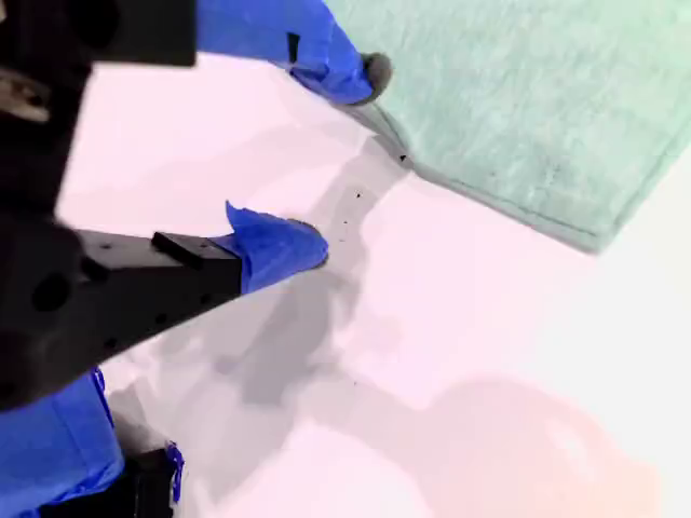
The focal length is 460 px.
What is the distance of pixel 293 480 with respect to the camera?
0.140 metres

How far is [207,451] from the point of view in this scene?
0.488 ft

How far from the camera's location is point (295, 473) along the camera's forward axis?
5.51 inches

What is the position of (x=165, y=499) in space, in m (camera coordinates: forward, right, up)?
(0.128, -0.055, -0.074)

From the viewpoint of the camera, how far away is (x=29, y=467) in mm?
96

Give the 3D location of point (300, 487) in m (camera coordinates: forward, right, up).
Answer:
(0.139, -0.020, -0.077)

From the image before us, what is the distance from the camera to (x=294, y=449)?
0.142m

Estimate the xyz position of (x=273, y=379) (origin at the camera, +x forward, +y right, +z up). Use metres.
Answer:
(0.147, -0.030, -0.045)

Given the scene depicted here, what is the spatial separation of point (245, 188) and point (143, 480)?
3.99 inches

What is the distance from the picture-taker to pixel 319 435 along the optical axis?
0.460ft

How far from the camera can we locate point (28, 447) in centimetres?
9.8

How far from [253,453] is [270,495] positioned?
0.045ft

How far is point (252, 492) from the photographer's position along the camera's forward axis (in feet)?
0.467

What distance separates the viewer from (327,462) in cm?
13.8
